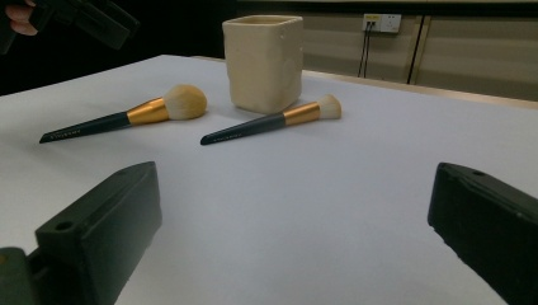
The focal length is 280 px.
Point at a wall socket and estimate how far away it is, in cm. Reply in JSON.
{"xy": [383, 22], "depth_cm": 131.2}
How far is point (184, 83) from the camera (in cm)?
48.8
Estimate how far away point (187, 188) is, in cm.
23.6
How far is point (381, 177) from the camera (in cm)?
23.8
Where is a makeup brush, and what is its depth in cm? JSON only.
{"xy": [182, 104], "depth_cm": 34.1}
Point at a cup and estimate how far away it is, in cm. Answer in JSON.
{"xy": [262, 36], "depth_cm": 30.1}
